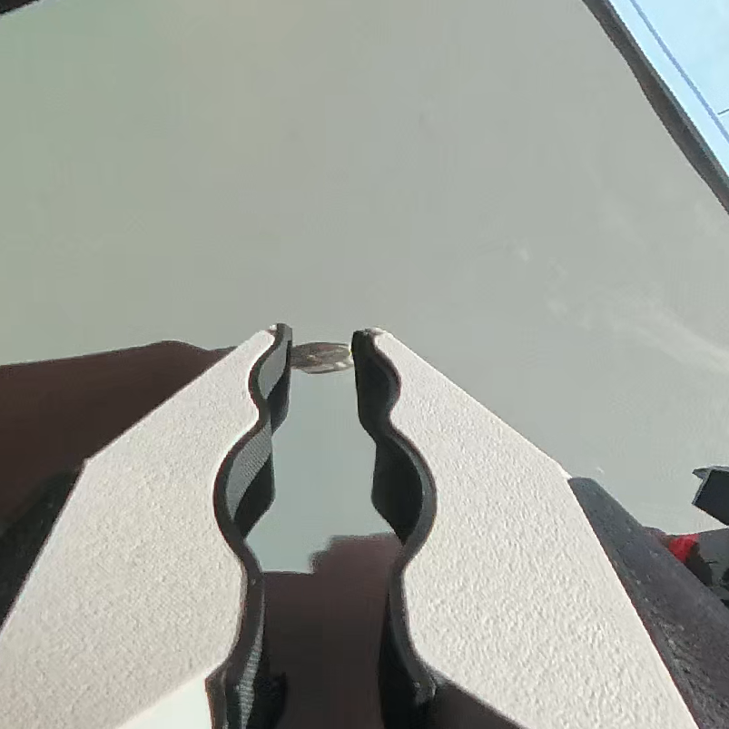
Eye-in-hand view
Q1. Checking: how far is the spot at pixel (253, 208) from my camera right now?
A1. 17.2 cm

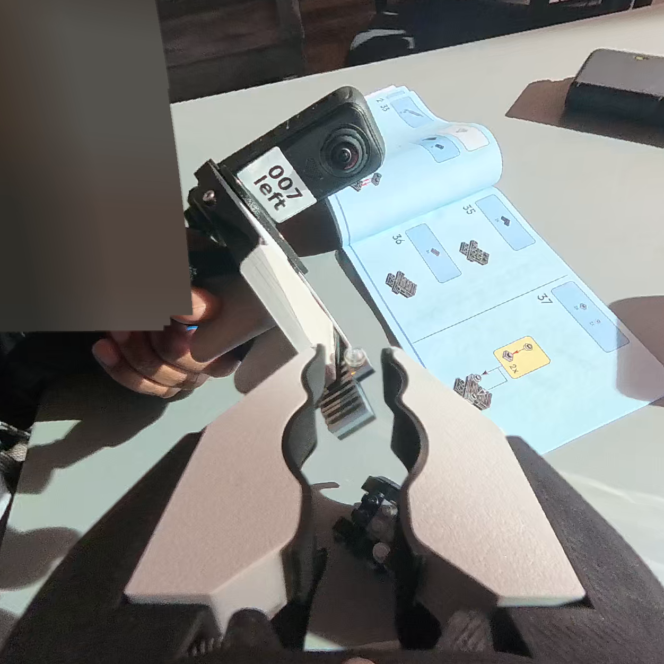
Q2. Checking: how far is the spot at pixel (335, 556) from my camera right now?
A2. 20.5 cm

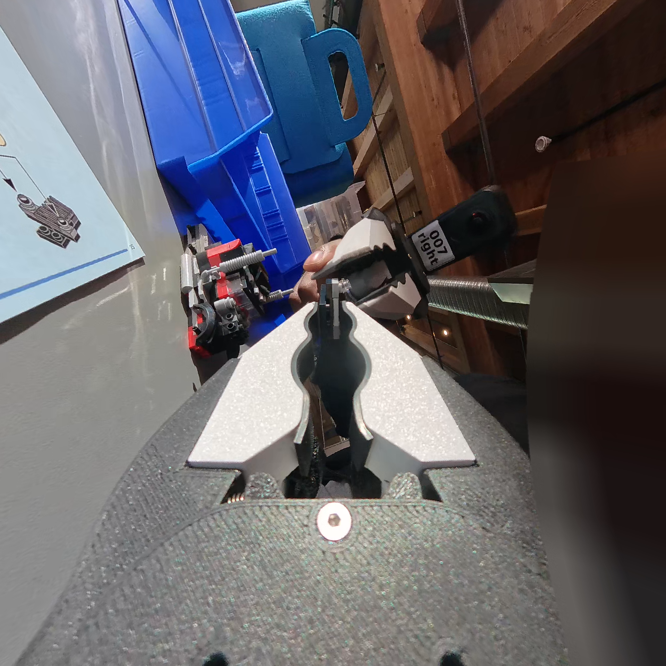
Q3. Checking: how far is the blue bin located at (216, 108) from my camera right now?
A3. 22.3 cm

